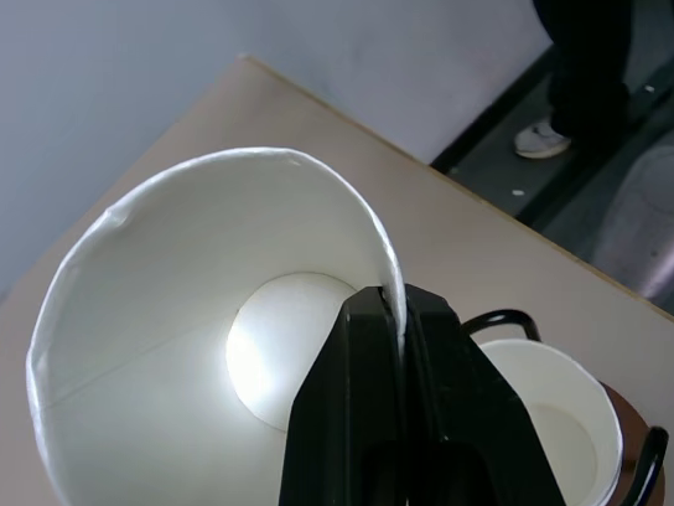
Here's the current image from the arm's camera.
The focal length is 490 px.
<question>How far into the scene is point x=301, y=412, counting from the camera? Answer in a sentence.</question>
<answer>The camera is 66 mm from point x=301, y=412.</answer>
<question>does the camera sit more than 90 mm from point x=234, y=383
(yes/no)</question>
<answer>yes</answer>
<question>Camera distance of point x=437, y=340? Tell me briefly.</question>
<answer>Somewhere near 69 mm.</answer>
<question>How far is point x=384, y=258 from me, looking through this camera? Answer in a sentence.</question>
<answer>I'd say 84 mm.</answer>
